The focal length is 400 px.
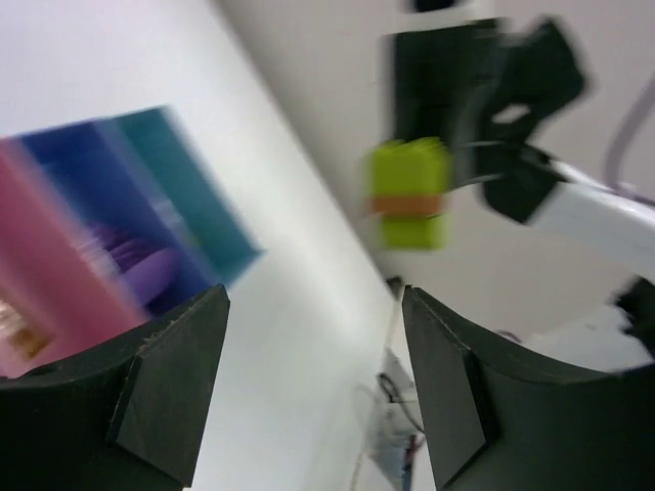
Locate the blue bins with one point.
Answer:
(185, 195)

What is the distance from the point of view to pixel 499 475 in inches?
2.82

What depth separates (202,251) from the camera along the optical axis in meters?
0.415

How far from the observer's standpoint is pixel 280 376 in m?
0.466

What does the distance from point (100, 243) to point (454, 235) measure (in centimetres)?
63.2

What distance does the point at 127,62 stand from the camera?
450mm

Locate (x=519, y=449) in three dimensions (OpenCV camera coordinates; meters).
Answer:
(0.029, 0.031, 0.061)

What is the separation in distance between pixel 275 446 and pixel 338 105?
56.0cm

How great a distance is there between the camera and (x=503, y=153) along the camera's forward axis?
0.349 metres

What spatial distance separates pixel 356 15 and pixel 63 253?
0.583 metres

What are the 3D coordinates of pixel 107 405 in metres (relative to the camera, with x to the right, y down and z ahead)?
(-0.040, 0.029, 0.071)

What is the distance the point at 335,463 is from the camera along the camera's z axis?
0.488 metres

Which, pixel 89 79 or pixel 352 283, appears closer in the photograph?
pixel 89 79

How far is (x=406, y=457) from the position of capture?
60.4cm

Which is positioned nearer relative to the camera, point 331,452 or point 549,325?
point 331,452

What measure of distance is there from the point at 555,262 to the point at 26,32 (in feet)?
2.741

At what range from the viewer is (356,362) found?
2.021ft

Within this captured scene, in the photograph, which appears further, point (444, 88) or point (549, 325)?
point (549, 325)
